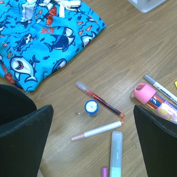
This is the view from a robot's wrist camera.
Only counting the approach direction, the loose stationery at (161, 105) is forward of the fingertip plane by 9.6 centimeters.
The left-right offset of the small blue-lidded jar at (90, 107) with respect to the end effector is 1.0 centimeters left.
The side-to-side move that centers the gripper on the loose stationery at (161, 105) is 14.2 centimeters right.
Straight-line range from the fingertips to the white pen at (97, 131): 19.1 centimeters.
